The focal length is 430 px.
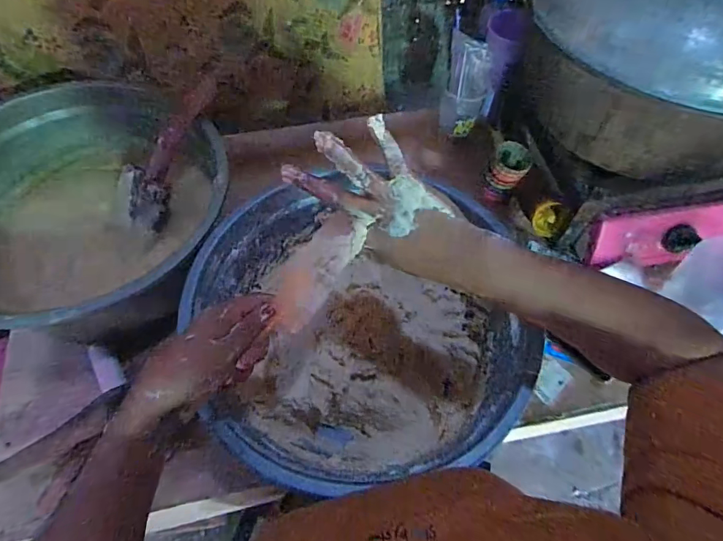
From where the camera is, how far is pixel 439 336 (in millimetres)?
600

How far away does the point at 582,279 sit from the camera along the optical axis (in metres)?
0.36

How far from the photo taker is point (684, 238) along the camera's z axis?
0.65m

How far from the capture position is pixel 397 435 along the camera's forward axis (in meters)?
0.57

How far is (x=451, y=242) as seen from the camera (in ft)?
1.20

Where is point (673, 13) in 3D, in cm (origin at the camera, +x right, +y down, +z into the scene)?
(33.6, -27.8, 46.1)

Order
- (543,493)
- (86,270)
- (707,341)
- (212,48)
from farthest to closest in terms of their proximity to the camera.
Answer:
(543,493)
(212,48)
(86,270)
(707,341)

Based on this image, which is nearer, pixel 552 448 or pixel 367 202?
pixel 367 202

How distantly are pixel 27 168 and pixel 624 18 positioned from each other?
0.88 meters

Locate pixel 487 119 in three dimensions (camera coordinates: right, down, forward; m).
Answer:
(0.260, -0.312, 0.883)

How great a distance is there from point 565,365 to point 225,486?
0.51 metres

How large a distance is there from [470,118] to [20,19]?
743 mm

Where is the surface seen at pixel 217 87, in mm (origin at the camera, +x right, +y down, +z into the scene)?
(-276, -353, 822)

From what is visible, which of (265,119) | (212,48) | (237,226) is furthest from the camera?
(265,119)

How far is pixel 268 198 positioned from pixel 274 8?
15.15 inches

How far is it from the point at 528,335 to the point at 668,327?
15.5 cm

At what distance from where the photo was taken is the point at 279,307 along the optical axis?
1.243 ft

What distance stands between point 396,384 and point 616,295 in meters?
0.29

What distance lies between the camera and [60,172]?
2.417ft

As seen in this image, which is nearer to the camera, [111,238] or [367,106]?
[111,238]

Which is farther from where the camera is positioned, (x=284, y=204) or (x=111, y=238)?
(x=111, y=238)

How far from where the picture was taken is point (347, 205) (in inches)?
14.36

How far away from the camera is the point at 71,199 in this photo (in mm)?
707
